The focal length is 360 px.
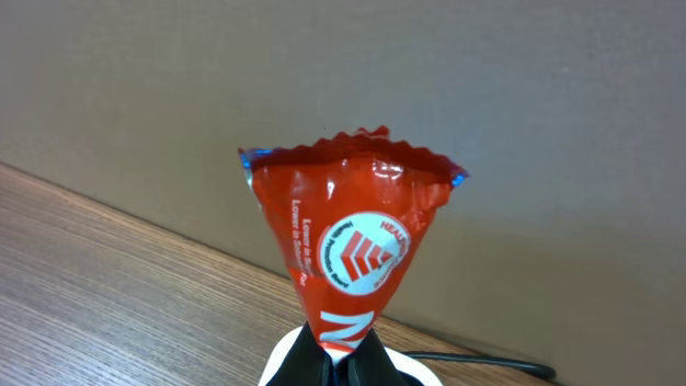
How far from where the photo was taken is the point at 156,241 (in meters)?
0.319

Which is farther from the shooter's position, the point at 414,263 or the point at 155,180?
the point at 155,180

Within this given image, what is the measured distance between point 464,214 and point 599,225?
5.7 centimetres

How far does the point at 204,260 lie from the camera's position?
0.308 m

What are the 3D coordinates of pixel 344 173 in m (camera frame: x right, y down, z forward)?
(0.000, -0.003, 0.056)

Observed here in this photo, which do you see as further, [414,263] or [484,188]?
[414,263]

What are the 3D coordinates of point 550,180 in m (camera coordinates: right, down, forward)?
(0.088, -0.005, 0.151)

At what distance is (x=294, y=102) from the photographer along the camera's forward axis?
0.176m

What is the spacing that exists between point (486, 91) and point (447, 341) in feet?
0.656

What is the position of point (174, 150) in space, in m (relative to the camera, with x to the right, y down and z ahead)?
(-0.116, -0.029, 0.243)

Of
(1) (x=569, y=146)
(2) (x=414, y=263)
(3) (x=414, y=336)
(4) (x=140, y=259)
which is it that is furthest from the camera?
(4) (x=140, y=259)

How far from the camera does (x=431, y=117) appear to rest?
0.153 m

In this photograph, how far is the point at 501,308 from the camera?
0.218m

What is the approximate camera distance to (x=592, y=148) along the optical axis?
13.6 centimetres

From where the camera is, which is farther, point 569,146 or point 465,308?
point 465,308

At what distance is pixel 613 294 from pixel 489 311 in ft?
0.221

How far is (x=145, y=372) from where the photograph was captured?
9.53 inches

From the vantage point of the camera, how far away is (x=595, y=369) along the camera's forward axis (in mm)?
220

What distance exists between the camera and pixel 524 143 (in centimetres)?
14.5

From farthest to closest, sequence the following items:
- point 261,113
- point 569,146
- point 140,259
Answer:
point 140,259 → point 261,113 → point 569,146

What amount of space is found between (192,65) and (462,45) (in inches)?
5.39

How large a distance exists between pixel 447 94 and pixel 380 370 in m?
0.114

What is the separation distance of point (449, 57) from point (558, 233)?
98mm
